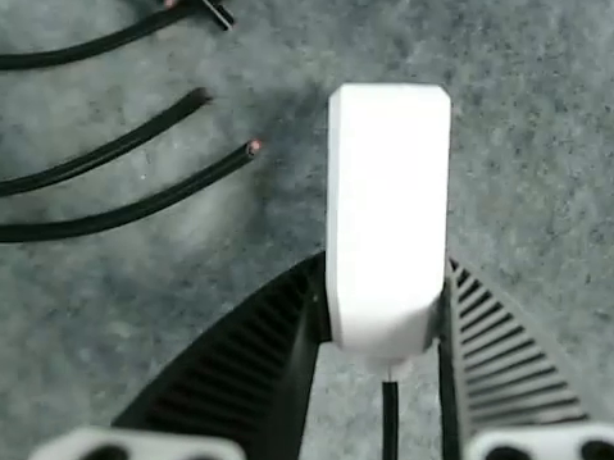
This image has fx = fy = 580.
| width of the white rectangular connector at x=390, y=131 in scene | 22 mm |
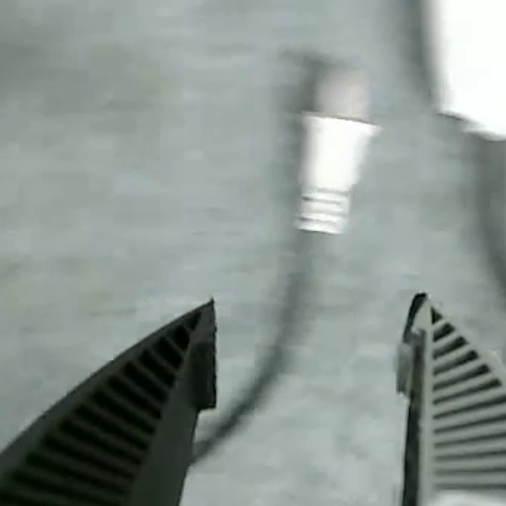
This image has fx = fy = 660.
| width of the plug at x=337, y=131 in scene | 20 mm |
